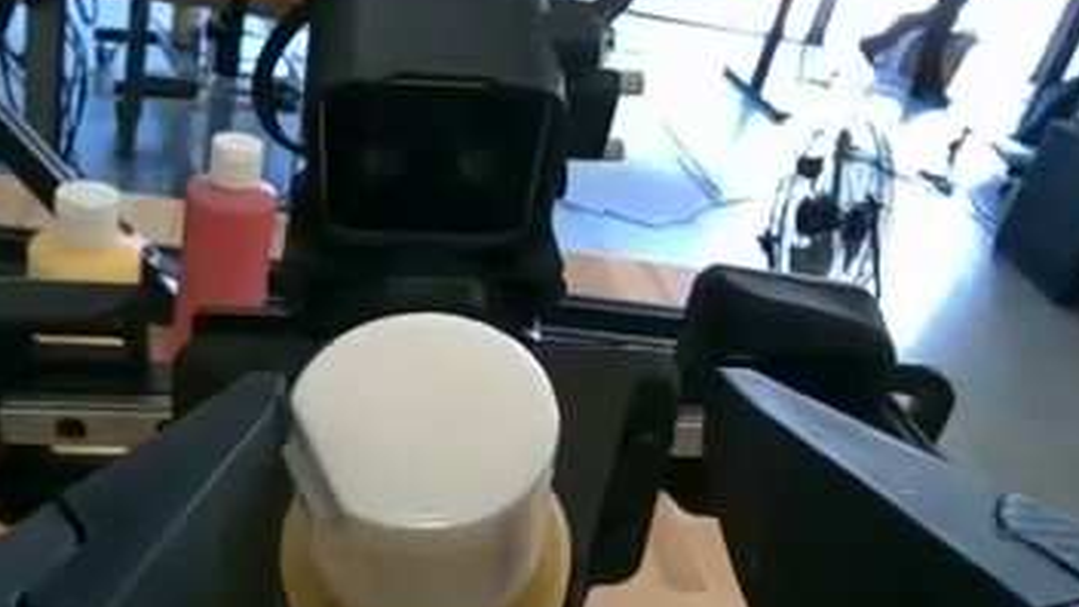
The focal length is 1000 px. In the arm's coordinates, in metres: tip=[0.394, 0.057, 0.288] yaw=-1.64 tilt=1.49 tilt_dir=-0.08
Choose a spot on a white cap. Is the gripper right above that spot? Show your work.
White cap: pixel (421, 400)
Where the gripper would land: (522, 421)
Error right in the image ≈ -0.012 m
Error up in the image ≈ -0.009 m (measured parallel to the ground, though from here the point appears above the landing spot)
Image right, in the arm's axes = (cos(yaw), sin(yaw)) = (cos(-1.64), sin(-1.64)) = (-0.069, -0.998)
Image up, in the arm's axes = (-sin(yaw), cos(yaw)) = (0.998, -0.069)
Move = error right × image right + error up × image up = -0.012 × (-0.069, -0.998) + (-0.009) × (0.998, -0.069) = (-0.008, 0.013) m
Target = tip + move = (0.394, 0.057) + (-0.008, 0.013) = (0.386, 0.070) m
Distance to move = √((-0.008)² + 0.013²) = 0.015 m
Lined up (within 0.02 m)? 0.015 < 0.02, so yes
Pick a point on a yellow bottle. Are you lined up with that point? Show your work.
Yellow bottle: pixel (87, 249)
Where the gripper would land: (522, 421)
Error right in the image ≈ -0.143 m
Error up in the image ≈ 0.308 m
Image right, in the arm's axes = (cos(yaw), sin(yaw)) = (cos(-1.64), sin(-1.64)) = (-0.069, -0.998)
Image up, in the arm's axes = (-sin(yaw), cos(yaw)) = (0.998, -0.069)
Move = error right × image right + error up × image up = -0.143 × (-0.069, -0.998) + 0.308 × (0.998, -0.069) = (0.317, 0.121) m
Target = tip + move = (0.394, 0.057) + (0.317, 0.121) = (0.711, 0.178) m
Distance to move = √(0.317² + 0.121²) = 0.339 m
Lined up (within 0.02 m)? 0.339 ≥ 0.02, so no
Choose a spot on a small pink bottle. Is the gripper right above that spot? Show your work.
Small pink bottle: pixel (231, 200)
Where the gripper would land: (522, 421)
Error right in the image ≈ -0.094 m
Error up in the image ≈ 0.395 m
Image right, in the arm's axes = (cos(yaw), sin(yaw)) = (cos(-1.64), sin(-1.64)) = (-0.069, -0.998)
Image up, in the arm's axes = (-sin(yaw), cos(yaw)) = (0.998, -0.069)
Move = error right × image right + error up × image up = -0.094 × (-0.069, -0.998) + 0.395 × (0.998, -0.069) = (0.401, 0.067) m
Target = tip + move = (0.394, 0.057) + (0.401, 0.067) = (0.795, 0.124) m
Distance to move = √(0.401² + 0.067²) = 0.407 m
Lined up (within 0.02 m)? 0.407 ≥ 0.02, so no
